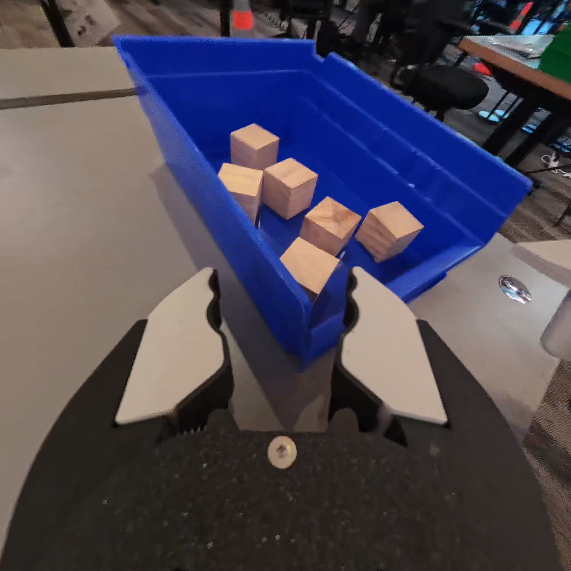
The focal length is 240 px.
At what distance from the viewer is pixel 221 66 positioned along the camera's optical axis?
0.809 feet

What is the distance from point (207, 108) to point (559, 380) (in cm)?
160.3

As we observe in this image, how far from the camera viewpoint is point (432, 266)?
18.8cm

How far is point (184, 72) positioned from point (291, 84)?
12.9 centimetres

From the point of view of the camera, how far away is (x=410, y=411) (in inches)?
2.37

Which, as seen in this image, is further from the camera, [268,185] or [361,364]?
[268,185]

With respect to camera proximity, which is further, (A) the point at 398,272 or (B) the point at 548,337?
(A) the point at 398,272

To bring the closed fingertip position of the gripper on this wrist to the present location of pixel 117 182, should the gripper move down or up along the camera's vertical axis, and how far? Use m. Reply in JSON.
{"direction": "up", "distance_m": 0.098}

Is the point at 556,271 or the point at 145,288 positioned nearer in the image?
the point at 556,271

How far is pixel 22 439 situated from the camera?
0.134 m

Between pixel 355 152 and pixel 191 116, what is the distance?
0.614ft

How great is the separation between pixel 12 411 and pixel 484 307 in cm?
37.9

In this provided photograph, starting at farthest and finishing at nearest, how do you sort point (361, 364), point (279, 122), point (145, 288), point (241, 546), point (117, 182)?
1. point (279, 122)
2. point (117, 182)
3. point (145, 288)
4. point (361, 364)
5. point (241, 546)

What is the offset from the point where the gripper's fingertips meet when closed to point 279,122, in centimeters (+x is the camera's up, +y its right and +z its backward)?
(21.0, -0.7, -17.9)

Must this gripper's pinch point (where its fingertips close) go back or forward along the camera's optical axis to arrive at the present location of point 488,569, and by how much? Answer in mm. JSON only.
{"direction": "back", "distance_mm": 107}

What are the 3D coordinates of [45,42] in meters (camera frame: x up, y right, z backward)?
(1.823, -1.803, -1.800)

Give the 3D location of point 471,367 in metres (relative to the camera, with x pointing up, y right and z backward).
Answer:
(-0.070, 0.159, -0.205)

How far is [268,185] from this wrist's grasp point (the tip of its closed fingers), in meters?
0.136

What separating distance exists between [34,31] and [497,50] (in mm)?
3124

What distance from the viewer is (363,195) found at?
290mm

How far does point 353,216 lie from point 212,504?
21.6 centimetres

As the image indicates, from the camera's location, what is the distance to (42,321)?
6.62 inches

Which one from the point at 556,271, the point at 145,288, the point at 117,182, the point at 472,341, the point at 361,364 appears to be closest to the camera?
the point at 361,364

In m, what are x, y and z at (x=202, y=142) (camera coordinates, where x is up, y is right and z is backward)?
(0.172, -0.099, -0.286)

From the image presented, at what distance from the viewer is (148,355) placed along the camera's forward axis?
0.075 metres

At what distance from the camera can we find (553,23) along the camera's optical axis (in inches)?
119.98

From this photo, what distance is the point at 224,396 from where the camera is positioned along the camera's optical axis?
7.3cm
